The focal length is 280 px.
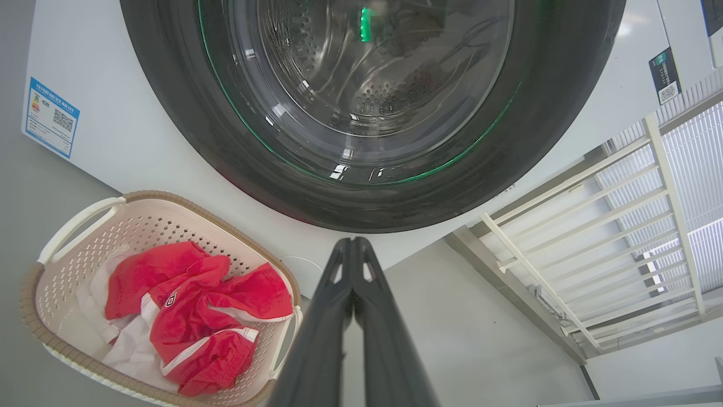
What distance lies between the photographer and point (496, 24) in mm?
289

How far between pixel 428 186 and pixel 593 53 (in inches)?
8.85

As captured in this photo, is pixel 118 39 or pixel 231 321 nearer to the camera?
pixel 118 39

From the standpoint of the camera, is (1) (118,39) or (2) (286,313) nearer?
(1) (118,39)

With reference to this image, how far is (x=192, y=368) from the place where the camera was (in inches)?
14.29

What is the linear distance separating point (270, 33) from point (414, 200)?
282 mm

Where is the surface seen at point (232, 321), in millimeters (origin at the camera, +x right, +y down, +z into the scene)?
(-197, 161, 416)

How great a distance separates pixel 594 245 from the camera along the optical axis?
4.978 feet

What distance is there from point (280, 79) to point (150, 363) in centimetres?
40.1

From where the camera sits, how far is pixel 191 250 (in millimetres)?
424

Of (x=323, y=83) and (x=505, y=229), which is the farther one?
(x=505, y=229)

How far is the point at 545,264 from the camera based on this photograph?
5.420 ft

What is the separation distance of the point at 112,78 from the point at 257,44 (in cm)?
18.6

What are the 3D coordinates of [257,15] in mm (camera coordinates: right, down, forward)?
(-117, -226, 300)

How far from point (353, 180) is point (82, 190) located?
43.2 centimetres

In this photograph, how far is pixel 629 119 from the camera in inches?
11.88

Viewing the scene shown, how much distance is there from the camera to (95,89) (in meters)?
0.331

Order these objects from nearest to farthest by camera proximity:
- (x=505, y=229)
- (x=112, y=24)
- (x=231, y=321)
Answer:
(x=112, y=24) → (x=231, y=321) → (x=505, y=229)

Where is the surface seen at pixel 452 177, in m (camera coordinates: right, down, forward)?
(0.126, -0.055, 0.384)

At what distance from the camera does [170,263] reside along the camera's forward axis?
420mm

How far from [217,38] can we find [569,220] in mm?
1741

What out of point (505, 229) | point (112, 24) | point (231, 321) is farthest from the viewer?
point (505, 229)

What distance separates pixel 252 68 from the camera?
1.093 ft
